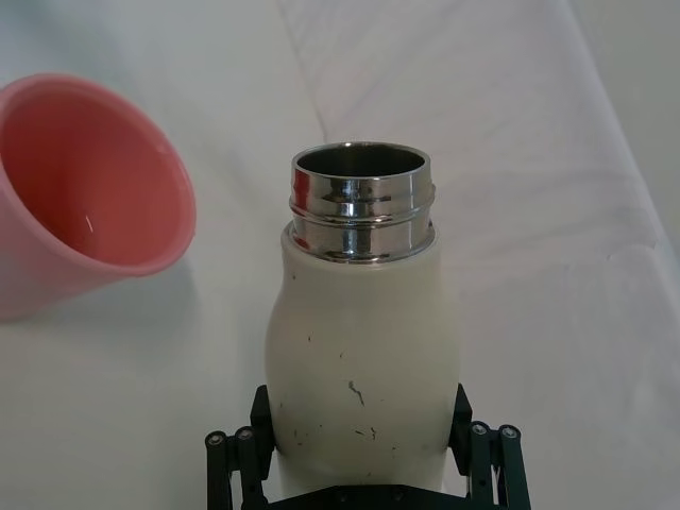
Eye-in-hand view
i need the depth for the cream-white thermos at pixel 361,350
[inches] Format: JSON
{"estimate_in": 4.8}
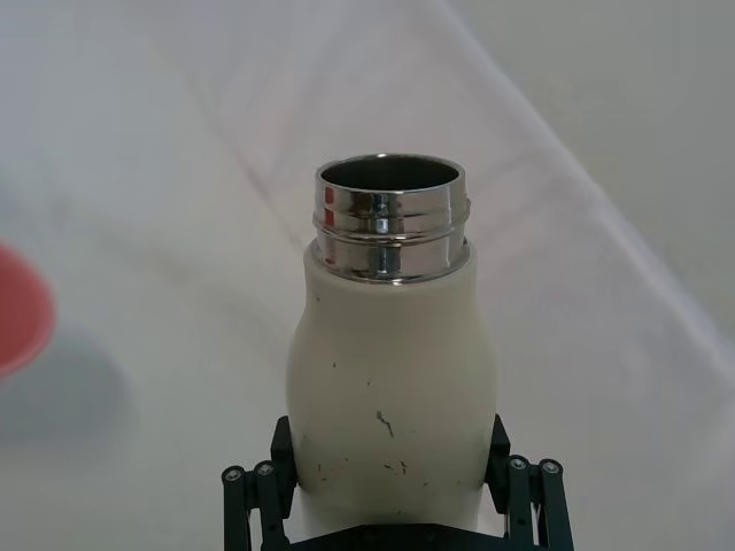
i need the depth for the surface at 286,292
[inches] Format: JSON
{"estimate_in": 19.8}
